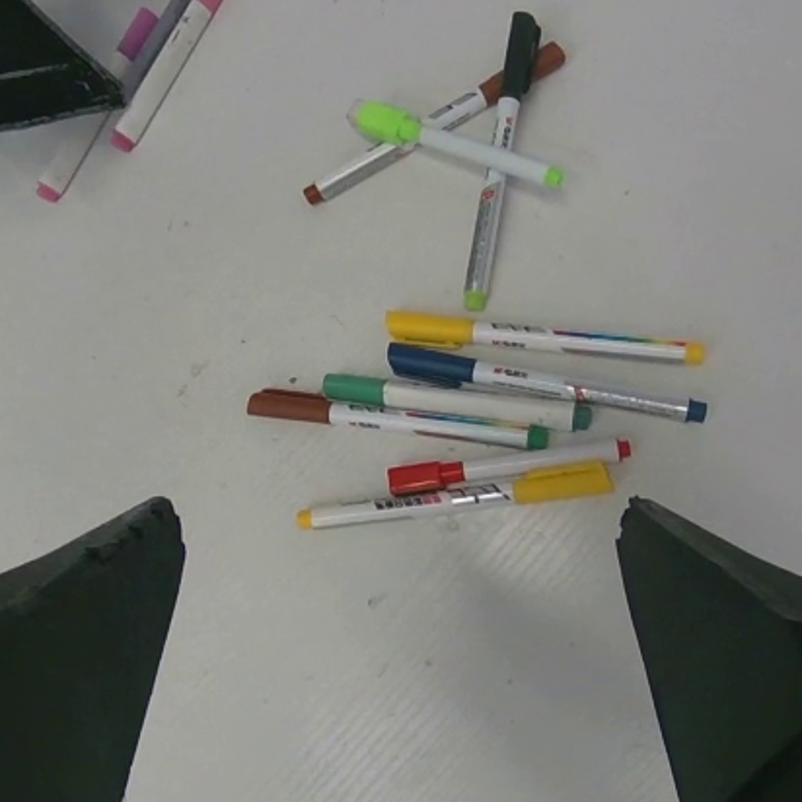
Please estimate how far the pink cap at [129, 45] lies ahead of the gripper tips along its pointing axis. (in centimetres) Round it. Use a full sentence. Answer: Looking down the gripper's axis, the fingertips are behind the pink cap at [129, 45] by 35 cm.
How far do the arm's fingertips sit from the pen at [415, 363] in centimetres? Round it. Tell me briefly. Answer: The pen at [415, 363] sits 20 cm from the gripper's fingertips.
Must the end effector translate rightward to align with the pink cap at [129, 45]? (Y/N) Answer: N
